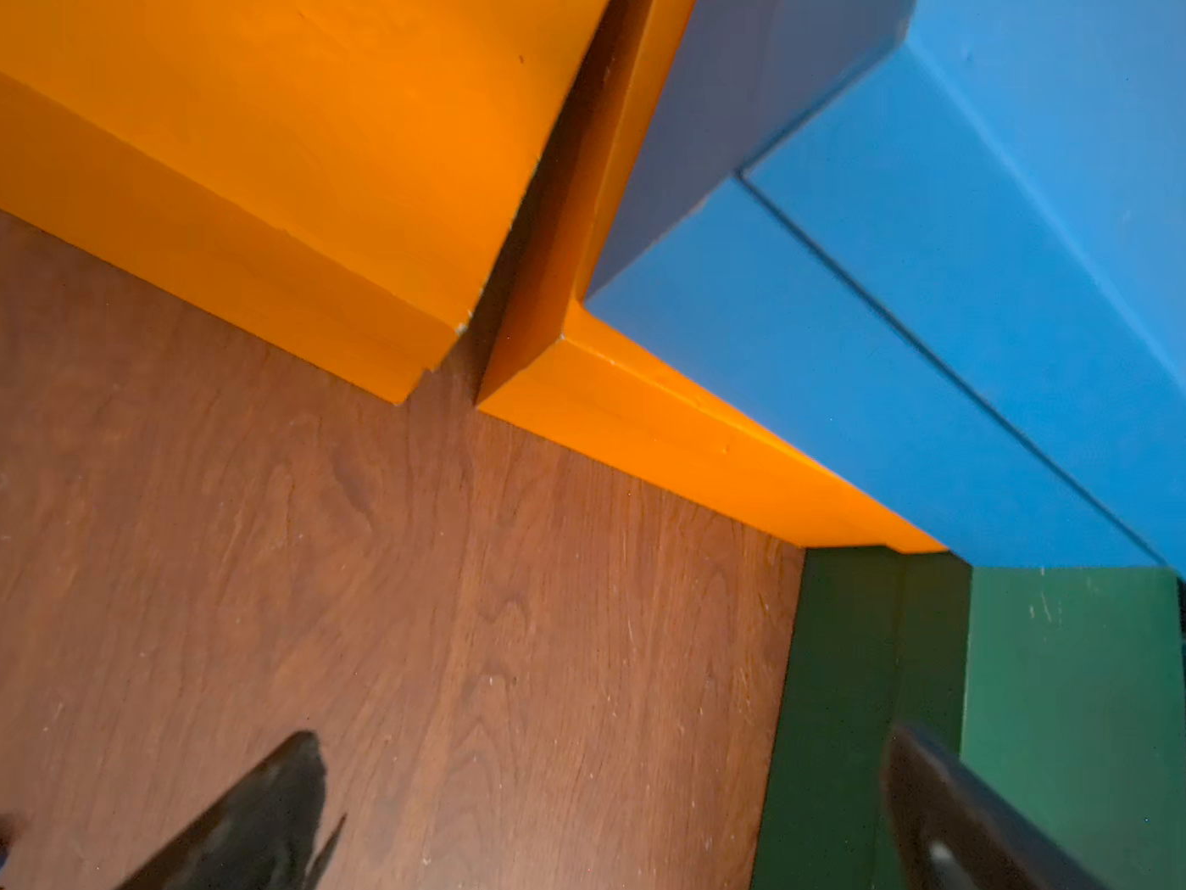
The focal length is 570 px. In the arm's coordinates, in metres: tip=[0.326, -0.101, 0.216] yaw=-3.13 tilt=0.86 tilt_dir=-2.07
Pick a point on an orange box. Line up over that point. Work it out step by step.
Orange box: at (573, 380)
Going straight down, the gripper lands at: (393, 640)
Gap right in the image: about 0.046 m
Gap up in the image: about 0.099 m
Image right, in the arm's axes = (cos(yaw), sin(yaw)) = (cos(-3.13), sin(-3.13)) = (-1.000, -0.012)
Image up, in the arm's axes = (-sin(yaw), cos(yaw)) = (0.012, -1.000)
Move = gap right * image right + gap up * image up = 0.046 * (-1.000, -0.012) + 0.099 * (0.012, -1.000) = (-0.045, -0.100) m
Target = tip + move = (0.326, -0.101) + (-0.045, -0.100) = (0.281, -0.201) m
Distance to move = sqrt((-0.045)^2 + (-0.100)^2) = 0.110 m
Lined up before the move (within 0.02 m)? 0.110 >= 0.02, so no
